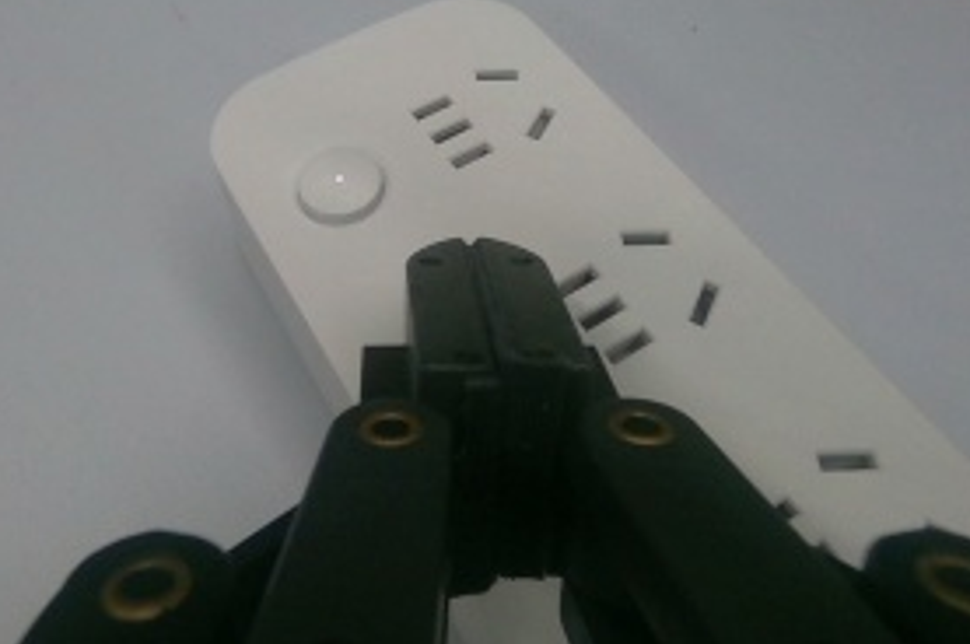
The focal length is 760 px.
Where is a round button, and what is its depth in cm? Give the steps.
Pixel: (341, 183)
Endpoints: (295, 187), (383, 187)
Apparent size = 383 − 295 = 88 px
Real size ≈ 1.5 cm
Depth = focal length × real size / apparent size = 760 × 1.5 / 88 = 13.0 cm
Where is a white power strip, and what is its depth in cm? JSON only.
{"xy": [628, 313], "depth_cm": 11.4}
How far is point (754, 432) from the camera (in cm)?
10.5
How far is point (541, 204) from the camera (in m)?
0.125
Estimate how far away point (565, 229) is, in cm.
12.2
